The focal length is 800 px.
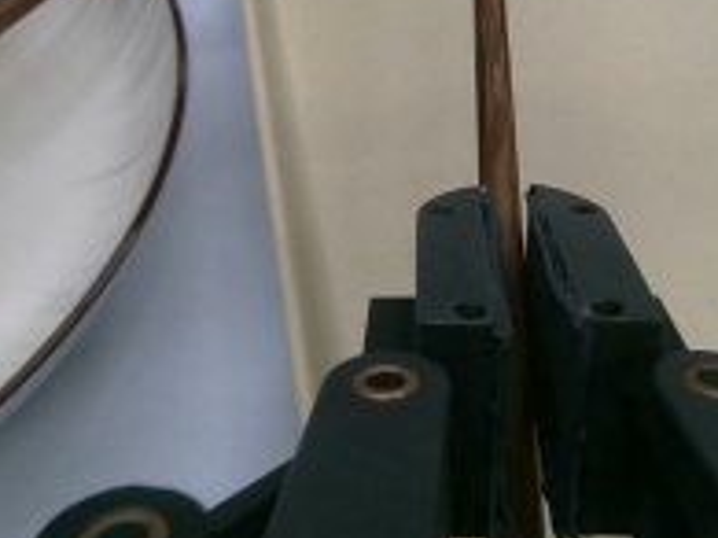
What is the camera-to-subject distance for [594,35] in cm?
19.5

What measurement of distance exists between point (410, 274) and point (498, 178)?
5.5 centimetres

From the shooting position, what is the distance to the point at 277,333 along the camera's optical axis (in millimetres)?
156

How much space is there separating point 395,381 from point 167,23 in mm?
115

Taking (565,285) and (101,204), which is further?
(101,204)

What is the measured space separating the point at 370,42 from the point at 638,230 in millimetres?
81

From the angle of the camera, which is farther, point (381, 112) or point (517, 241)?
point (381, 112)

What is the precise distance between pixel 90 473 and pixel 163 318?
1.21 inches

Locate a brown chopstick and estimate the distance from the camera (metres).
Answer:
(491, 27), 0.127 metres

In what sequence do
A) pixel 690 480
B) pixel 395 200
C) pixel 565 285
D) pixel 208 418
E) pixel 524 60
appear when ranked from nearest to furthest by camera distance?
pixel 690 480 < pixel 565 285 < pixel 208 418 < pixel 395 200 < pixel 524 60

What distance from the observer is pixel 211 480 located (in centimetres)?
14.2

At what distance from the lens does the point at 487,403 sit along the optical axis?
3.09 inches

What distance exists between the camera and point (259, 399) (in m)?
0.149

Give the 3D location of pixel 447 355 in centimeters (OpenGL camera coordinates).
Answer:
(0.9, -0.8, -7.8)

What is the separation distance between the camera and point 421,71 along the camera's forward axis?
0.190 m

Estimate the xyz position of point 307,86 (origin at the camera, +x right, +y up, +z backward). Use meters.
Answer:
(-0.012, 0.043, -0.189)

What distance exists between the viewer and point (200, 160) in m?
0.180

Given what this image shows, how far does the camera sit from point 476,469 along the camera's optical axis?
0.080m
